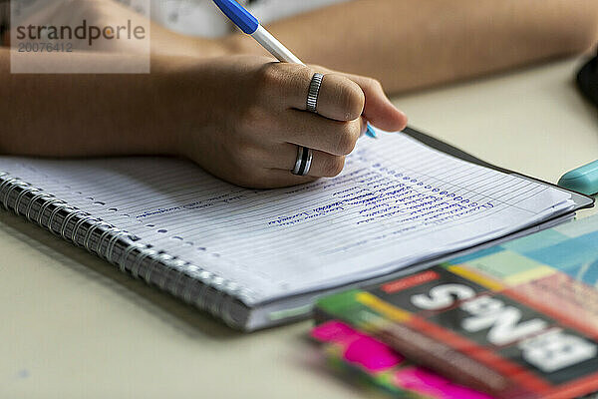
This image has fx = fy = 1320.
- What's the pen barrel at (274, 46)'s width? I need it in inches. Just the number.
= 0.3
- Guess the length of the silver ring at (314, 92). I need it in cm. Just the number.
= 2.0
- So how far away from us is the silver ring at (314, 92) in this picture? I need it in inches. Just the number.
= 26.8
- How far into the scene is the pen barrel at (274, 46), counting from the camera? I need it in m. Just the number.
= 0.713
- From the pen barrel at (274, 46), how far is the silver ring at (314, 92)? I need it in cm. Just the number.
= 4.8
